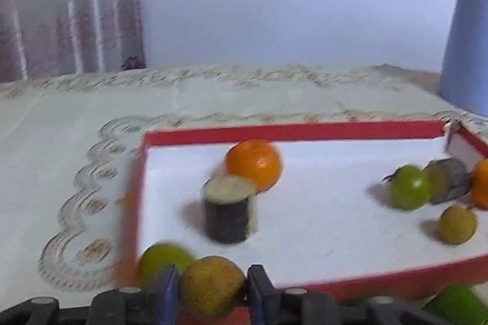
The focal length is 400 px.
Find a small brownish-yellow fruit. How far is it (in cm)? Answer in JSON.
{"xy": [213, 282], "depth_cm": 14.3}
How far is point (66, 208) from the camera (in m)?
0.307
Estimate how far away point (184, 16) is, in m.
1.262
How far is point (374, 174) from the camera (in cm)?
34.2
